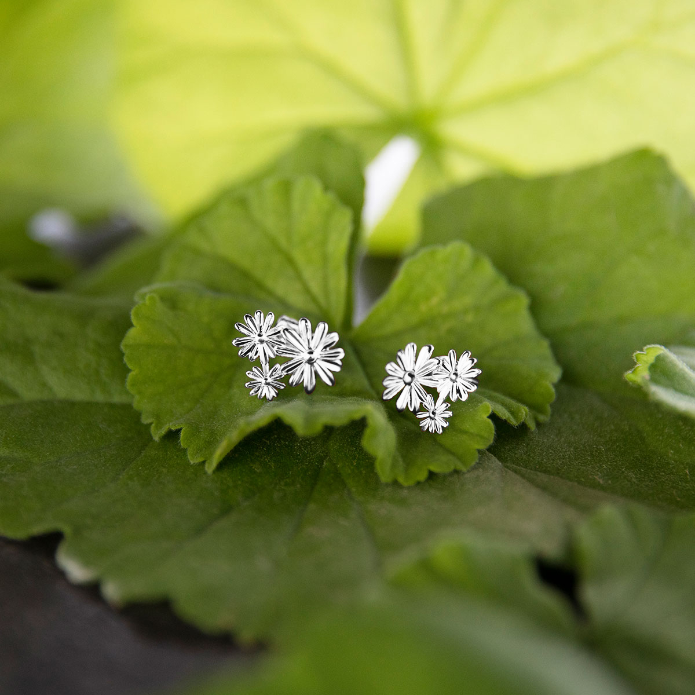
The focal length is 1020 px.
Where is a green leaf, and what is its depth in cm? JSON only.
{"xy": [314, 285], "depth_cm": 12.3}
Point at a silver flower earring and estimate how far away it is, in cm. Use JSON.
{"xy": [289, 346], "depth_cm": 11.1}
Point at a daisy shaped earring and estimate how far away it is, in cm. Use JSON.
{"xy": [433, 376], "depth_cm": 11.0}
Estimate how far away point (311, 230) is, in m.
0.123
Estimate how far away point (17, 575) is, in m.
0.104
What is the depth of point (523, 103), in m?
0.151
